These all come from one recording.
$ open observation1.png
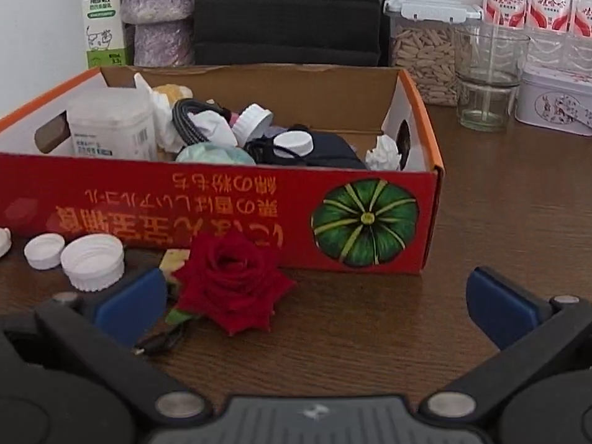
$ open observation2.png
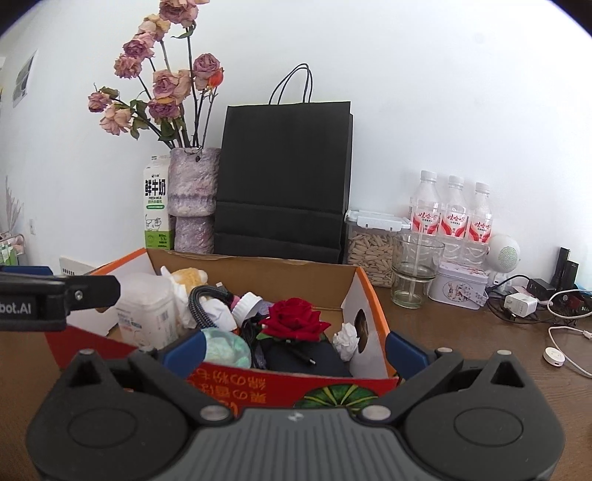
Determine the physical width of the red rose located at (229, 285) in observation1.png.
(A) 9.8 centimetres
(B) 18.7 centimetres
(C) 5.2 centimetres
C
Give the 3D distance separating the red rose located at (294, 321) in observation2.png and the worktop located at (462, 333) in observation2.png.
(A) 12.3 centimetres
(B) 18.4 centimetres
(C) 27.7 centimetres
C
